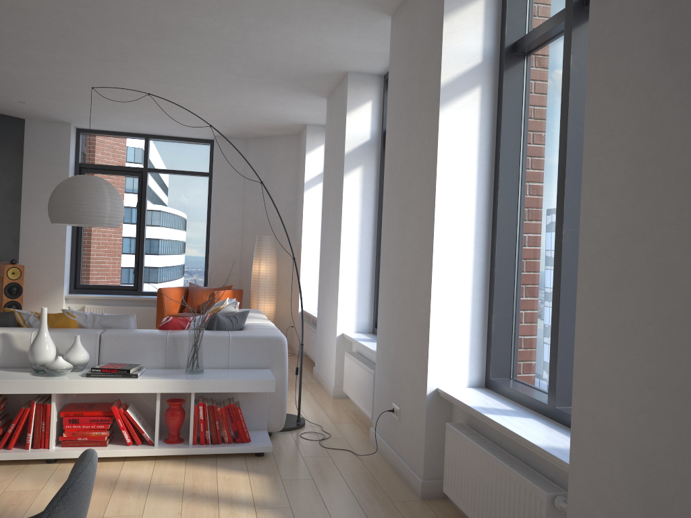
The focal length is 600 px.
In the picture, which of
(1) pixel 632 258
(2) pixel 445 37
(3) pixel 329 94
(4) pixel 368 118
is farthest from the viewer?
(3) pixel 329 94

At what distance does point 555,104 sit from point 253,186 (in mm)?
6272

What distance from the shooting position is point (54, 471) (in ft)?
11.2

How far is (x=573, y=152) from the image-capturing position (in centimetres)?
267

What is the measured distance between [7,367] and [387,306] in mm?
2443

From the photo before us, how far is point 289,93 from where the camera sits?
6.31 m

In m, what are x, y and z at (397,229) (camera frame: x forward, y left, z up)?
(3.88, -0.33, 0.19)

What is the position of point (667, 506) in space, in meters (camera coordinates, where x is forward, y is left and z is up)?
(1.56, -0.84, -0.65)

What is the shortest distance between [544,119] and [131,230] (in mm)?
7257

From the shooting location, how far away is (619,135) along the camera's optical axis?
180 cm

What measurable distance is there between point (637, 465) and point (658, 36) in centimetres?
120

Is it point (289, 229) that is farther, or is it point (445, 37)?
point (289, 229)

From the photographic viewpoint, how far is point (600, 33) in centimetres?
191

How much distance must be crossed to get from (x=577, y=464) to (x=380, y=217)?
3.75 meters

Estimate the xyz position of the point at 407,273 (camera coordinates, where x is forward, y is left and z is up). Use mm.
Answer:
(3644, -376, -88)

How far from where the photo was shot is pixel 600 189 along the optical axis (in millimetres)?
1879

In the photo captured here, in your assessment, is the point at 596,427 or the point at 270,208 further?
the point at 270,208

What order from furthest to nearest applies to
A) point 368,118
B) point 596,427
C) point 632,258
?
1. point 368,118
2. point 596,427
3. point 632,258

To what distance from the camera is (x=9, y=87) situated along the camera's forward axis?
21.6 ft

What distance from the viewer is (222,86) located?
6172mm

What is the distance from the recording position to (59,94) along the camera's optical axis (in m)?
6.77

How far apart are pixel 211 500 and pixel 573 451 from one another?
1932mm

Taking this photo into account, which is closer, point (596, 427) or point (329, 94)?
point (596, 427)
